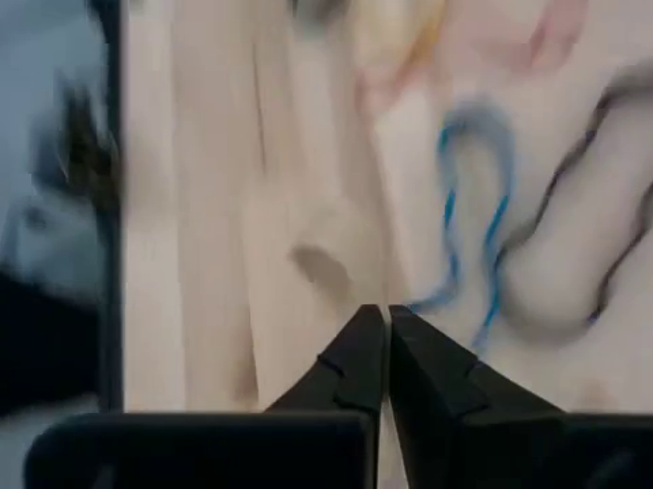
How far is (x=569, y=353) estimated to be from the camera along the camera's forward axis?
0.666 feet

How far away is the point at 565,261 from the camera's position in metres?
0.216

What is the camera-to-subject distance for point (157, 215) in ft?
0.998

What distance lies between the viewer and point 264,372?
0.809 feet

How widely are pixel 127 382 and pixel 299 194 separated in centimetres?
15.7

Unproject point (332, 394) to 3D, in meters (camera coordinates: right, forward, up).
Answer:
(0.001, 0.063, -0.021)

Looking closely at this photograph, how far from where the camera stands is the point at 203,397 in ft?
0.831

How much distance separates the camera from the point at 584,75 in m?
0.241

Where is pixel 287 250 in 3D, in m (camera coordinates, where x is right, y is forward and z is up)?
(-0.023, 0.265, -0.004)

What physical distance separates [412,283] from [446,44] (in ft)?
0.508

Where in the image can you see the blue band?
(472, 216)

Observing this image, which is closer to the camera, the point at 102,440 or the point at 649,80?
the point at 102,440

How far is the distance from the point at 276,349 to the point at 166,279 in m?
0.091

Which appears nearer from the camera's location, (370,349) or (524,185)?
(370,349)

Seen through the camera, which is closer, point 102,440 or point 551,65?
point 102,440

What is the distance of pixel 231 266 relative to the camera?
0.895 feet

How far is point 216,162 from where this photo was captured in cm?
30.2

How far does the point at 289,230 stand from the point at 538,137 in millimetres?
151
